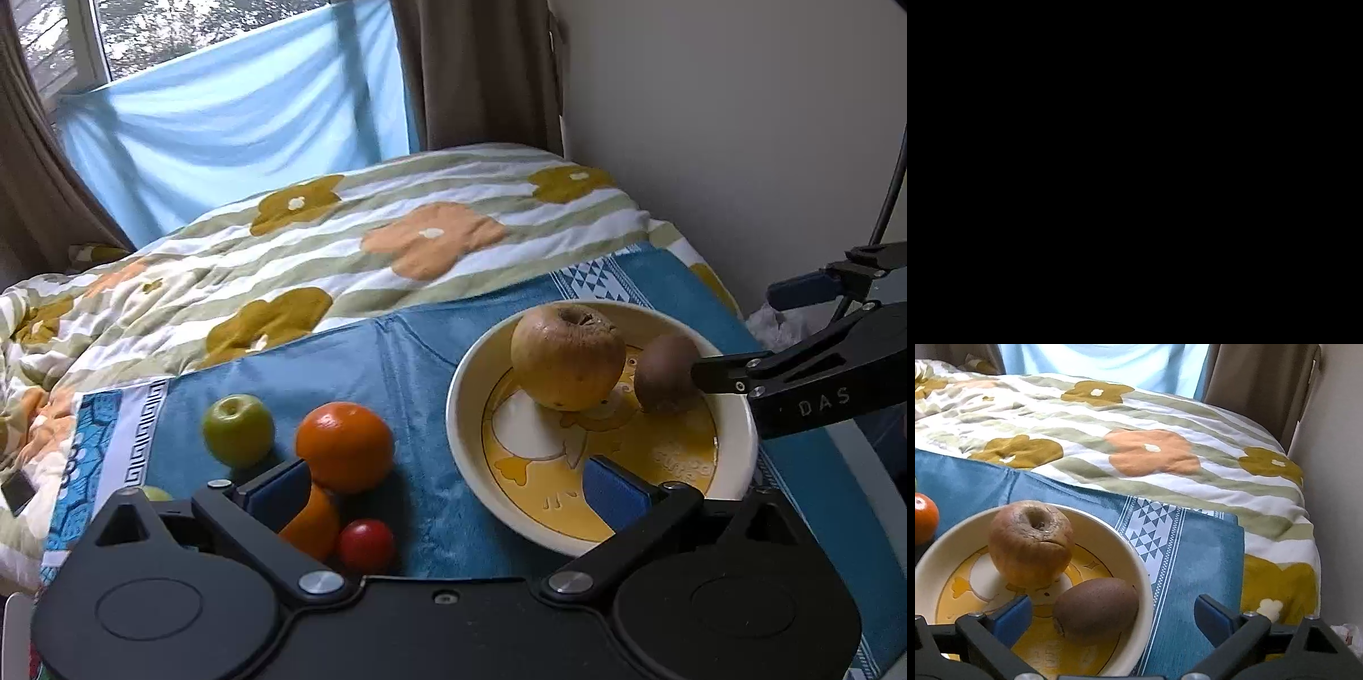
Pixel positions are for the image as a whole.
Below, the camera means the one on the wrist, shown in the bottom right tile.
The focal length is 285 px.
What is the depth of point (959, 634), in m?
0.080
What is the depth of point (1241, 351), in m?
0.966
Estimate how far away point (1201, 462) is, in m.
0.769
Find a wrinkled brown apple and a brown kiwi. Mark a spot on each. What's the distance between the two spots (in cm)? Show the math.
Wrinkled brown apple: at (1031, 542), depth: about 19.7 cm
Brown kiwi: at (1096, 611), depth: about 19.1 cm
Gap across the image: about 6.6 cm
Depth gap = 19.7 - 19.1 = 0.6 cm
Distance = sqrt(gap across the image^2 + depth gap^2) = sqrt(6.6^2 + 0.6^2) = 6.6 cm
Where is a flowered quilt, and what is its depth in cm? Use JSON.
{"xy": [1145, 423], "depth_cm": 90.1}
